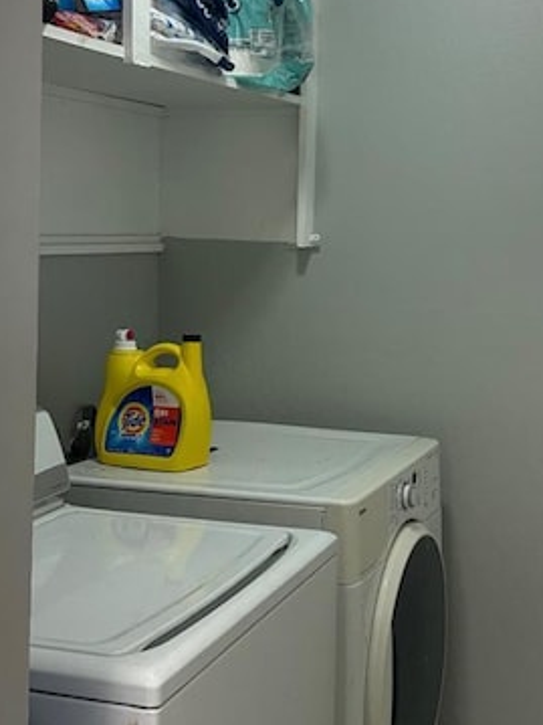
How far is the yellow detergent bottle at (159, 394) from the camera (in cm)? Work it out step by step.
Endpoints: (129, 332), (129, 468)
Real span ~ 28.0 cm
Apparent span = 468 - 332 = 136 px
Focal length ~ 1140 px
Distance from the camera = focal length * real span / apparent span = 1140 * 28.0 / 136 = 234.7 cm
